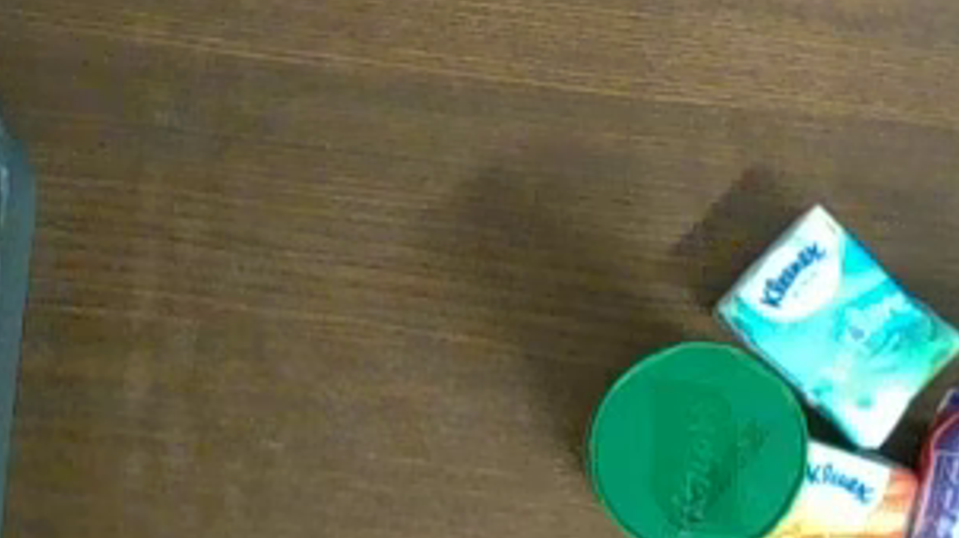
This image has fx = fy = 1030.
Q1. For grasp planning: is the width of the green lid @ 701,438 less than 1.4 in?
1: Yes 2: No
A1. 2

Q2. For reaching the teal packet @ 814,308, does the green lid @ 701,438 go up or down in the picture?
1: down 2: up
A2. 2

Q3. which way would the teal packet @ 814,308 have to go, left or right, to be in the middle of the frame horizontally?
1: left 2: right
A3. 1

